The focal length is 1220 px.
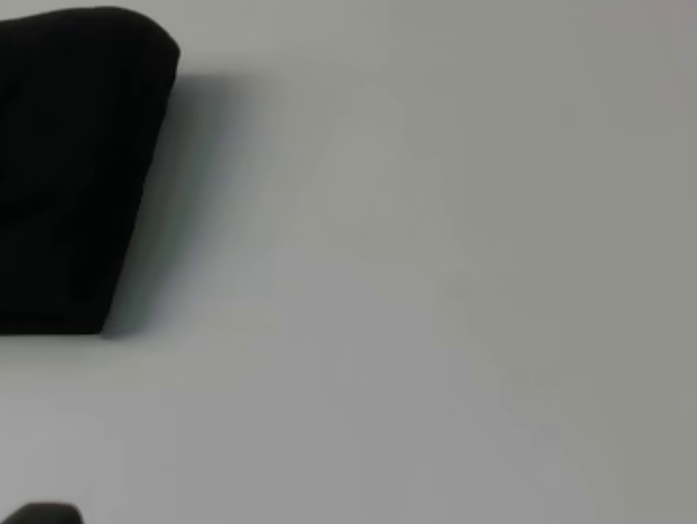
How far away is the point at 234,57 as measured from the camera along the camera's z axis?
562mm

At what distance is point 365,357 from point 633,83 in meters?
0.19

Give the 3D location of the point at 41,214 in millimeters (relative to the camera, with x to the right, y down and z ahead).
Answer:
(-113, -18, 463)

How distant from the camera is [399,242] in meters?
0.48

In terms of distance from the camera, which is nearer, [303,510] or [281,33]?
[303,510]

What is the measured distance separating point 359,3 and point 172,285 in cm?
18.6

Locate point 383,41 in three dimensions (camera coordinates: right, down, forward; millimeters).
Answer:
(16, -102, 565)

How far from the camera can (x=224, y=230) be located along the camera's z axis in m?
0.49

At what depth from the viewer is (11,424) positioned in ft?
1.44

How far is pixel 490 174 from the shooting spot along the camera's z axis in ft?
1.66

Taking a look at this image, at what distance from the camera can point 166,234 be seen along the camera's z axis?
491 mm

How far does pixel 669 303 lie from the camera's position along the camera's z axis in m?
0.46

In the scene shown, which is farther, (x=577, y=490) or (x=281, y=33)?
(x=281, y=33)

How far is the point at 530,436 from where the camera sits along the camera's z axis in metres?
0.43

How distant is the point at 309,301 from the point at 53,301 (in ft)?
0.30

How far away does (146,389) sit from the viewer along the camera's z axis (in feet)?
1.46

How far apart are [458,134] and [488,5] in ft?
0.30

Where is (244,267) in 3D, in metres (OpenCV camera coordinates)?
(-0.040, 0.002, 0.479)

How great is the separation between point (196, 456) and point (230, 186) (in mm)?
125

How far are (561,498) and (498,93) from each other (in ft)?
0.65
